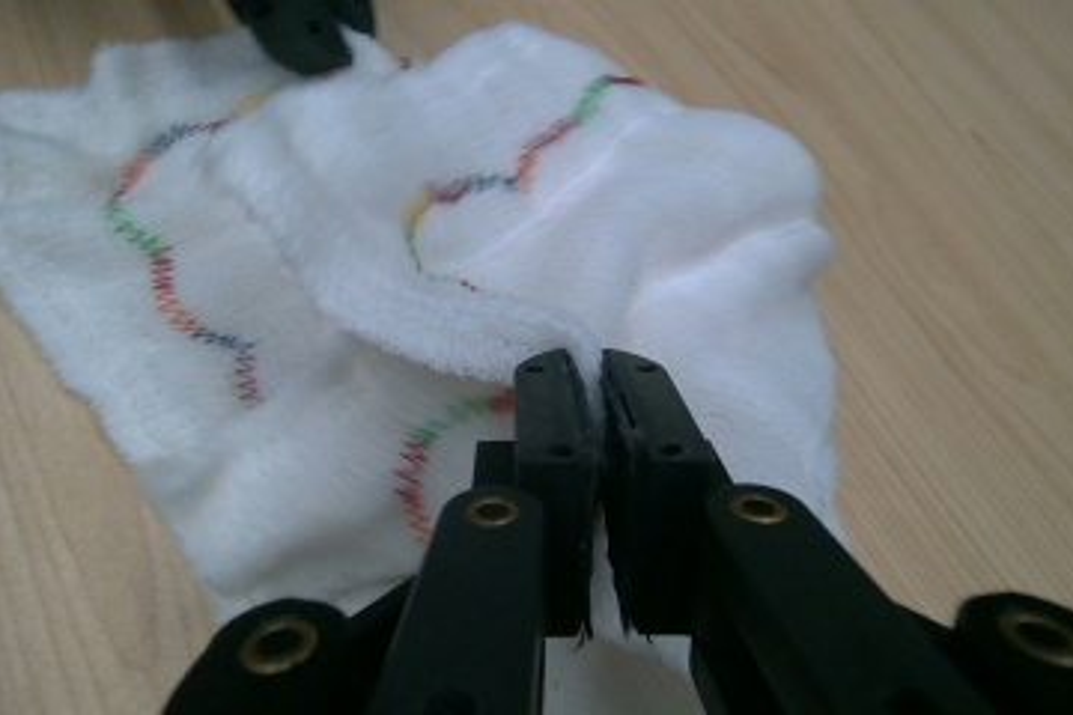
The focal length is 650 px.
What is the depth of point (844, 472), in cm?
16.6
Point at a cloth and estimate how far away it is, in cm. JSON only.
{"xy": [287, 251], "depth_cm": 13.2}
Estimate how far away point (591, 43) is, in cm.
20.9
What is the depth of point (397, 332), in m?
0.116
